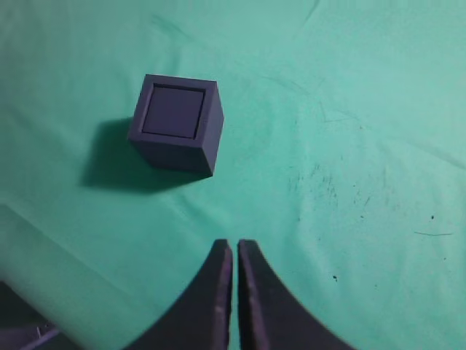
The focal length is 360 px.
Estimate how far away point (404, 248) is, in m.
0.38
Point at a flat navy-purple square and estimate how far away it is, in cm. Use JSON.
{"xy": [172, 111], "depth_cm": 37.6}
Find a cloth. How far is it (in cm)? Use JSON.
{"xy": [327, 182], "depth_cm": 41.6}
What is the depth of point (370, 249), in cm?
38.1
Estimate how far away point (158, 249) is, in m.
0.40
